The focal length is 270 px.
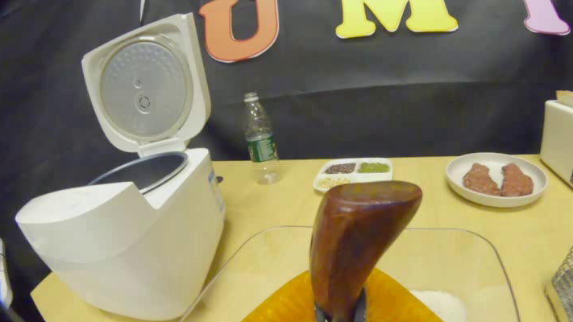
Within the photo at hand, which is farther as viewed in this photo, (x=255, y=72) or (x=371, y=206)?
(x=255, y=72)

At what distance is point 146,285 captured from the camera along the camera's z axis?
0.610 ft

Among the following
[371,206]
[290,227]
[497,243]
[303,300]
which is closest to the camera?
[371,206]

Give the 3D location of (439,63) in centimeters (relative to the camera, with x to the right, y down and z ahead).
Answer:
(40.5, -31.3, 57.1)

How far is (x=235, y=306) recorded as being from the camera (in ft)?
0.829

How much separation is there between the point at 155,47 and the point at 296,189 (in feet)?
1.358

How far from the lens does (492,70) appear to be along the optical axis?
50.6 cm

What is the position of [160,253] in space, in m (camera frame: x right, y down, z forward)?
(-0.125, 0.097, 0.214)

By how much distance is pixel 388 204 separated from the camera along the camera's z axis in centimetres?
7.2

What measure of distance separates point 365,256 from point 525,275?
28.8 centimetres

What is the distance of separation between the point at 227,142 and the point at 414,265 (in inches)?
29.95

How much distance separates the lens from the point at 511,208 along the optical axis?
0.975ft

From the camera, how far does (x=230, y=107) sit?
32.93 inches

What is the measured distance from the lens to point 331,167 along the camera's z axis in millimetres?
596

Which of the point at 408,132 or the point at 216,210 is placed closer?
the point at 216,210

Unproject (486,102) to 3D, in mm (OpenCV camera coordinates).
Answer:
(550, -195, 550)

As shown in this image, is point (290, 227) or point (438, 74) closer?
point (290, 227)

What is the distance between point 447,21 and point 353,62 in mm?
316

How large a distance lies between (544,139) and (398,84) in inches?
16.80

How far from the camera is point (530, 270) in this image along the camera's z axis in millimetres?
175

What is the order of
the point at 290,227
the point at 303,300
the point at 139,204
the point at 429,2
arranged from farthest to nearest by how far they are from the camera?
1. the point at 429,2
2. the point at 290,227
3. the point at 139,204
4. the point at 303,300

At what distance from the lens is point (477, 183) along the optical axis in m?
0.380

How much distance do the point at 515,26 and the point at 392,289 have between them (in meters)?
0.833
